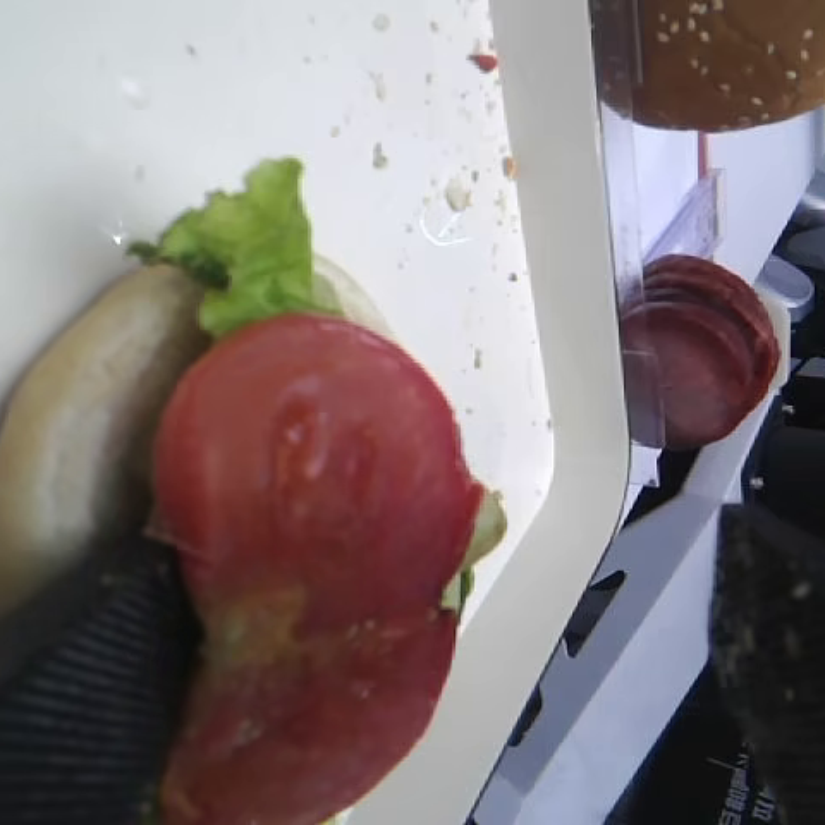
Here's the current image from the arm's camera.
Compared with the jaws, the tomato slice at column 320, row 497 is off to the left.
